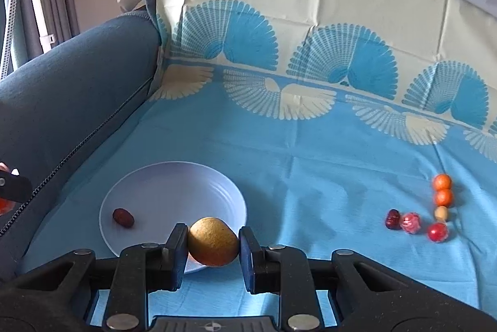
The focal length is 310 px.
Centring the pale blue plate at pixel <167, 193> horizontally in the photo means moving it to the right.
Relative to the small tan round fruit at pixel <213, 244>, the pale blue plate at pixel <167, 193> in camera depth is farther.
